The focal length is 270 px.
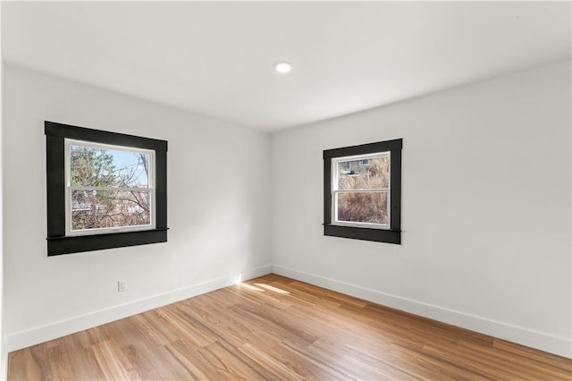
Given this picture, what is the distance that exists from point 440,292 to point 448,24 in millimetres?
2558

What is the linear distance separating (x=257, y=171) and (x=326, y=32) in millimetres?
2894

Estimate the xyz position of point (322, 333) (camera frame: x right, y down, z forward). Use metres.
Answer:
(0.36, 1.42, 2.70)

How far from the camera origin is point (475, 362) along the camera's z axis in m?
2.21

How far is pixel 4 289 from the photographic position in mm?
2301

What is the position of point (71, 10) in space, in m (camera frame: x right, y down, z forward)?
(-1.34, -1.13, 1.70)

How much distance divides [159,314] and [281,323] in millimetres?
1419

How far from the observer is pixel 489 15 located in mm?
1747

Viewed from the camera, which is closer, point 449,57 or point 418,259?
point 449,57

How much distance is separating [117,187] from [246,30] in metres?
2.26

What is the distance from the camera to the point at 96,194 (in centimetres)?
290

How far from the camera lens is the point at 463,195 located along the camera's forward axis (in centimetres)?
280

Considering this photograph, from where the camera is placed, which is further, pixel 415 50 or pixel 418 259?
pixel 418 259

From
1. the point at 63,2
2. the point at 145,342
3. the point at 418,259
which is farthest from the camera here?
the point at 418,259

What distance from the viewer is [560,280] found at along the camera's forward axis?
2.32m

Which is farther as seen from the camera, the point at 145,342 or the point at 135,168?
the point at 135,168

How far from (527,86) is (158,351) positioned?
4.08m

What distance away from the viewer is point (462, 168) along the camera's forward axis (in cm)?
281

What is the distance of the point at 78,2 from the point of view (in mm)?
1629

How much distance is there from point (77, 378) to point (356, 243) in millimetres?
3085

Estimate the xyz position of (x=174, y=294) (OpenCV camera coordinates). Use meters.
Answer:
(-1.42, 1.33, 3.46)

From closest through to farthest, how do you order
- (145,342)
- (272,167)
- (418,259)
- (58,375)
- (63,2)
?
(63,2) → (58,375) → (145,342) → (418,259) → (272,167)

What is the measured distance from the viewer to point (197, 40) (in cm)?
200
